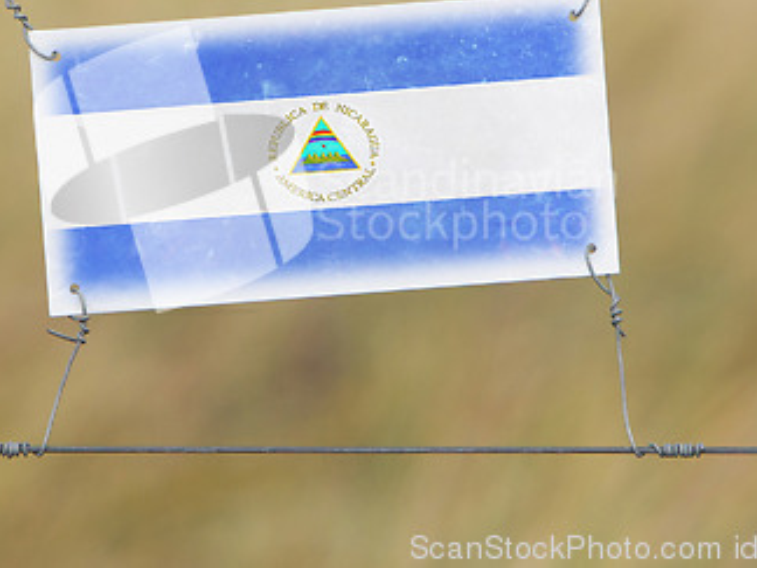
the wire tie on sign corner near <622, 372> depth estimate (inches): 35.5
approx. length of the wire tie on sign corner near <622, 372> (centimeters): 10.0
